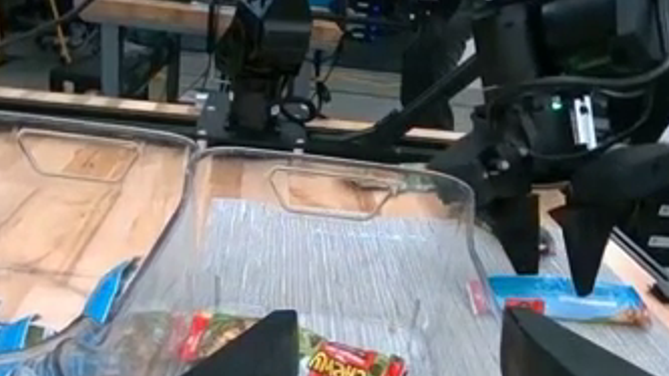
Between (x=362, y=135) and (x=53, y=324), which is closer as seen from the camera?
(x=53, y=324)

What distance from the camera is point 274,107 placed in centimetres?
73.9

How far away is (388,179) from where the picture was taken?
0.696 metres

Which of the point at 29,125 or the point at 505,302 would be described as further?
the point at 29,125

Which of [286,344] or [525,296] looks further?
[525,296]

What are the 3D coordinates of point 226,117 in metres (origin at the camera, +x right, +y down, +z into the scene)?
(-0.128, -0.082, 0.778)

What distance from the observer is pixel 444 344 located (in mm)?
421

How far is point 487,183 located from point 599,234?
0.084m

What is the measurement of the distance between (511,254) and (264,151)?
1.016ft

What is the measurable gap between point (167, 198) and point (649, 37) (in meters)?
0.425

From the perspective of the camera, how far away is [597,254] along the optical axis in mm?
449

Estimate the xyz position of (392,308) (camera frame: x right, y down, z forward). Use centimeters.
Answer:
(4.1, 8.5, 45.6)

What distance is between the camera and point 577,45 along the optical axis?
41.7 centimetres

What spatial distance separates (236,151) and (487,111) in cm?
32.6

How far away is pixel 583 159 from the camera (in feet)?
1.388

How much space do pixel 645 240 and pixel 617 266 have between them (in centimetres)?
28.2

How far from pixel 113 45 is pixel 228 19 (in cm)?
172.4

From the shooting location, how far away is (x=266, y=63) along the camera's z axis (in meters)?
0.700

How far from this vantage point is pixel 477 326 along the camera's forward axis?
1.467 ft

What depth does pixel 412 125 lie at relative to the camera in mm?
774

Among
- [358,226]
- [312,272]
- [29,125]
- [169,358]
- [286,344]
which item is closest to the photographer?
[286,344]

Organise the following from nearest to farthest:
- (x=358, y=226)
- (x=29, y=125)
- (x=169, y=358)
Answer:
(x=169, y=358) < (x=358, y=226) < (x=29, y=125)

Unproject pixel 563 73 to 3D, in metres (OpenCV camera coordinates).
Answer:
(0.155, -0.077, 0.440)
